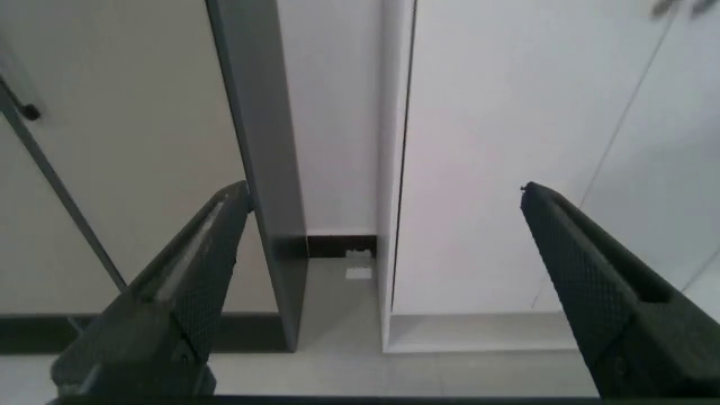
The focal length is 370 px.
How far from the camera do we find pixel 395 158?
1.669ft

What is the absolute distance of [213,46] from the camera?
0.407m

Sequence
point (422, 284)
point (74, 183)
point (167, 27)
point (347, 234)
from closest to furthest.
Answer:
point (167, 27) → point (74, 183) → point (422, 284) → point (347, 234)

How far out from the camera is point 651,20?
0.401 metres

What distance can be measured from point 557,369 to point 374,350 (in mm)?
399

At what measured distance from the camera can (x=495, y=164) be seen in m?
0.515

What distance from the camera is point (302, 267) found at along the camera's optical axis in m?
0.921

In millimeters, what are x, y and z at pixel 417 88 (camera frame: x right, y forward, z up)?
(72, 450, 147)

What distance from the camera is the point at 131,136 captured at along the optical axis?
18.58 inches

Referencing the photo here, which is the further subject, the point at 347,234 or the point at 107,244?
the point at 347,234

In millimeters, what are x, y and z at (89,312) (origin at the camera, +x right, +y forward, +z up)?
(-511, 689, -197)

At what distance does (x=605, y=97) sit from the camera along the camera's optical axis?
1.491 ft

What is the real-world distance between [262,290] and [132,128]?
34.7 centimetres

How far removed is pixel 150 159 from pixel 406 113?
1.144 feet

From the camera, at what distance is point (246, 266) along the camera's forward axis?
631 mm

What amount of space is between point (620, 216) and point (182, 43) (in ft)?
2.213

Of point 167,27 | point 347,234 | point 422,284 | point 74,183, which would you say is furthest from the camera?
point 347,234

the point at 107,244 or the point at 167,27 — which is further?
the point at 107,244

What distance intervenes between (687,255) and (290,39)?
826 millimetres

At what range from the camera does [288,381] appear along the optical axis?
76.3cm

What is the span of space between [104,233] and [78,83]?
0.250m

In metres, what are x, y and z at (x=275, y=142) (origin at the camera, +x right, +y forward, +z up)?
(-0.147, 0.642, 0.115)

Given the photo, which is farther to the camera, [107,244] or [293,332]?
[293,332]
